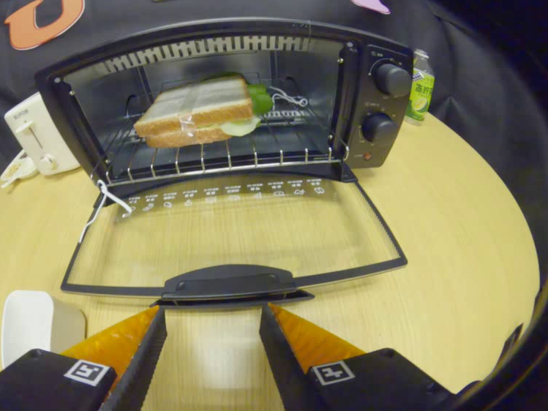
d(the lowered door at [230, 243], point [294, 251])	5.4 centimetres.
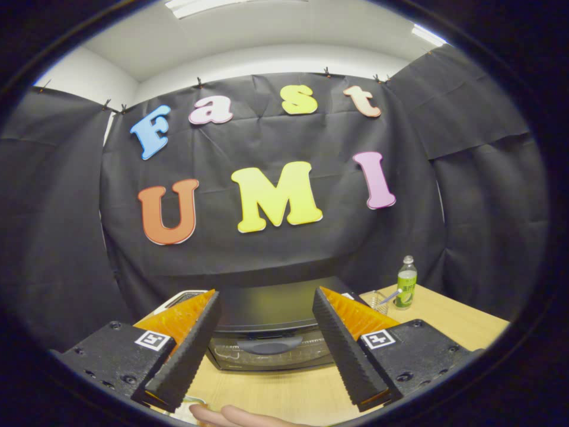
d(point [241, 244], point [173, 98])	118.8 centimetres.
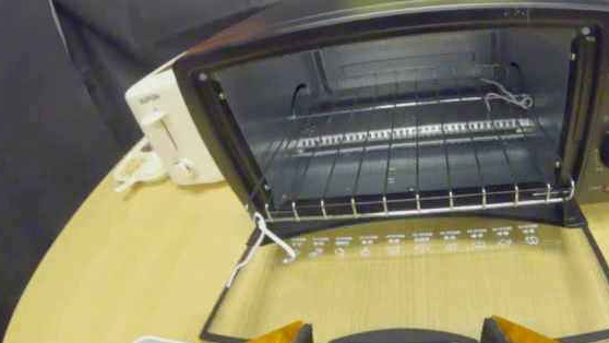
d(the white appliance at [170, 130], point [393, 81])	26.1 centimetres.
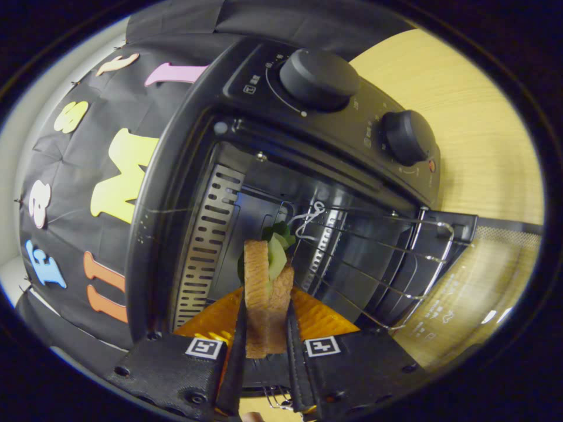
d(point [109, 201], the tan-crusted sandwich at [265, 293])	67.3 centimetres.
